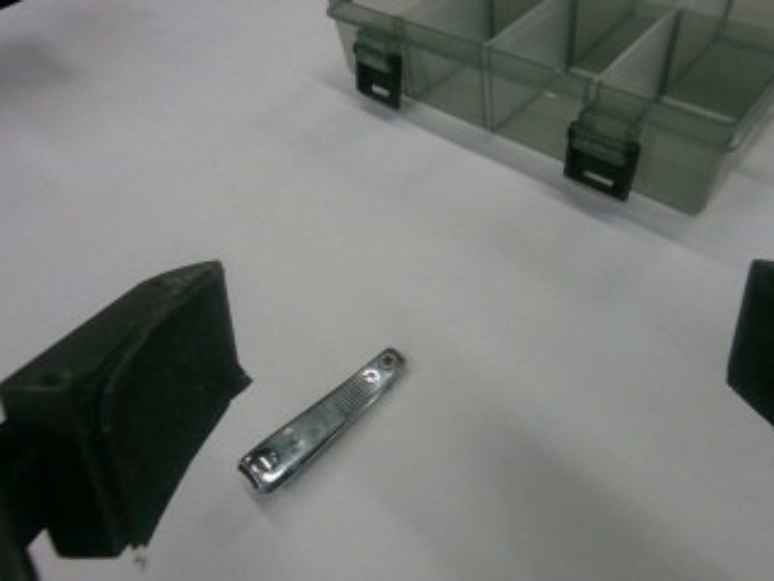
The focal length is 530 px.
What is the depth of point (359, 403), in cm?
15.8
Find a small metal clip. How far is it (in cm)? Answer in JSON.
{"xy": [276, 461], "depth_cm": 14.3}
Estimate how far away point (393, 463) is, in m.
0.151
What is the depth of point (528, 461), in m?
0.147
